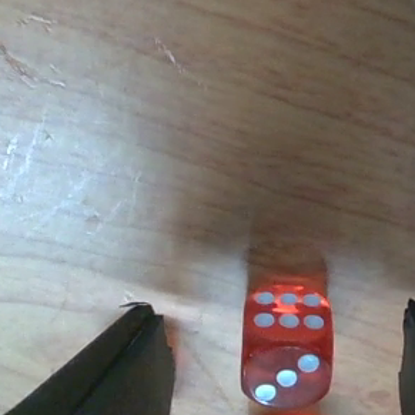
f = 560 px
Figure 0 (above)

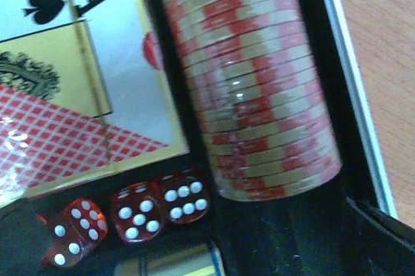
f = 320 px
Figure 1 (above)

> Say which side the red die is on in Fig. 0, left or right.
right
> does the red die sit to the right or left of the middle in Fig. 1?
left
